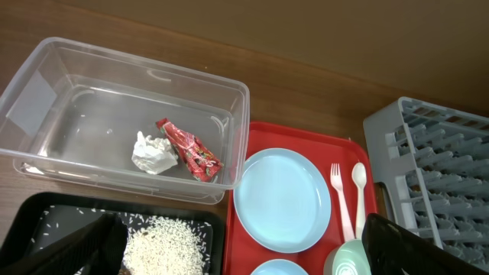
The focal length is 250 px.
how wide is the red printed wrapper at column 204, row 165, more than 4in? Reply YES or NO.
NO.
ok so the white fork at column 337, row 182 and the black rectangular tray at column 53, row 213, which one is further away from the camera in this shot
The white fork.
How far does the red printed wrapper at column 204, row 165 extend at its longest? Measure in inches.
5.2in.
